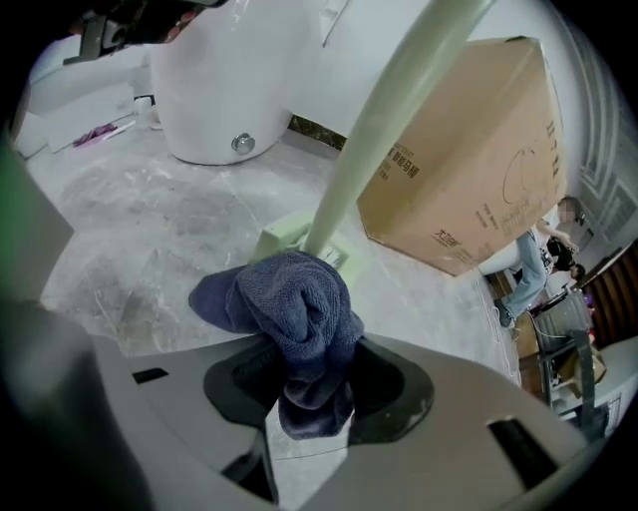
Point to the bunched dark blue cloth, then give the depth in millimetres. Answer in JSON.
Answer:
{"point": [295, 299], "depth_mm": 82}
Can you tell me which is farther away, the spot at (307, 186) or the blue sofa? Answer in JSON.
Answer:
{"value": null}
